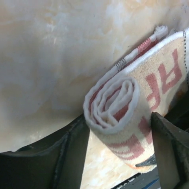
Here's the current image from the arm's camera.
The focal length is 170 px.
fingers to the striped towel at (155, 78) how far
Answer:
It's 0.052 m.
